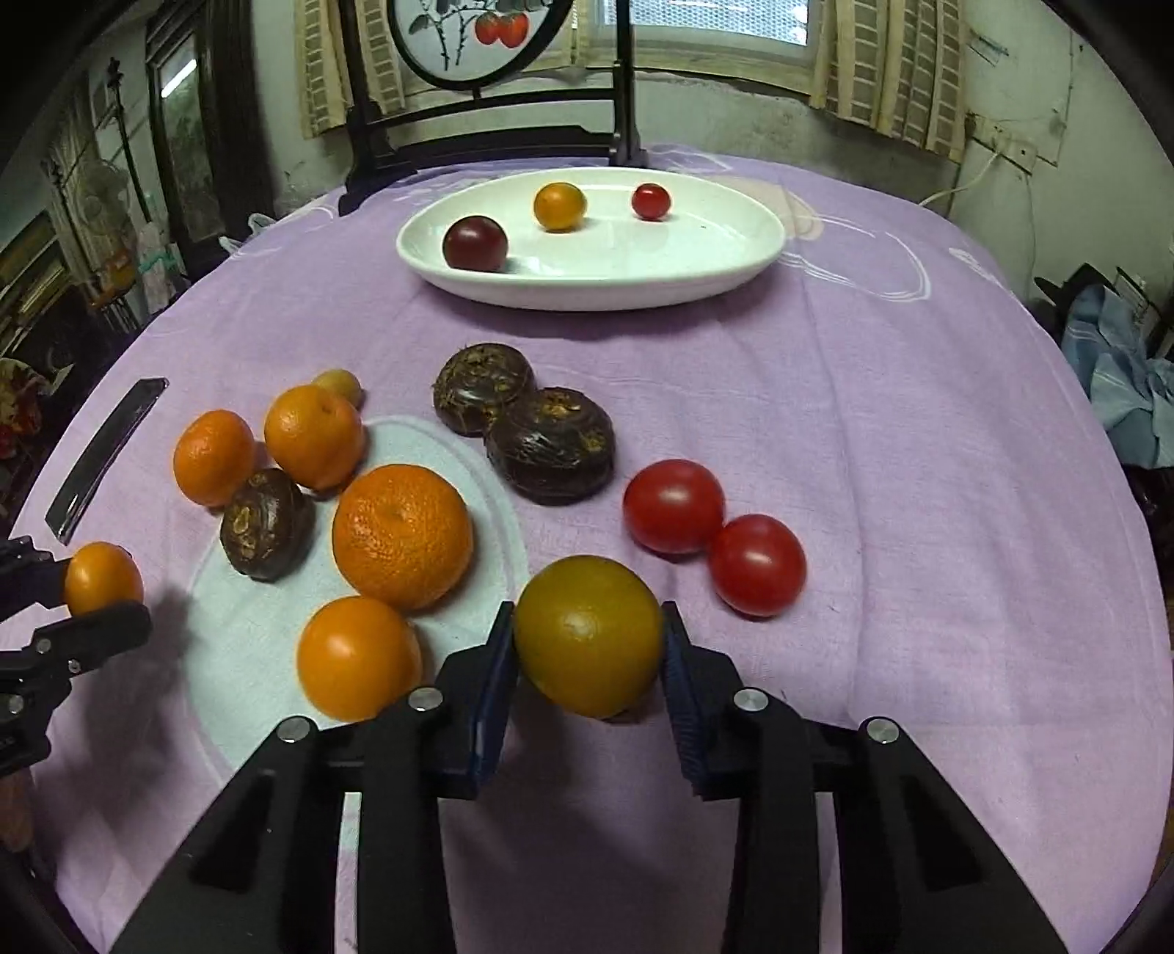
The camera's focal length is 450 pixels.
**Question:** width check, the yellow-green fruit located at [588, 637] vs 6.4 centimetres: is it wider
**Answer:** No

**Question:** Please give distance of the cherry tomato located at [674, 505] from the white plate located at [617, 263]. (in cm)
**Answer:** Approx. 19.4 centimetres

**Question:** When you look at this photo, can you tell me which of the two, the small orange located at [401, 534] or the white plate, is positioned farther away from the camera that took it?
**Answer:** The white plate

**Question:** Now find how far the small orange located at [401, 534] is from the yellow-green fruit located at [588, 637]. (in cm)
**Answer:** Approx. 5.9 centimetres

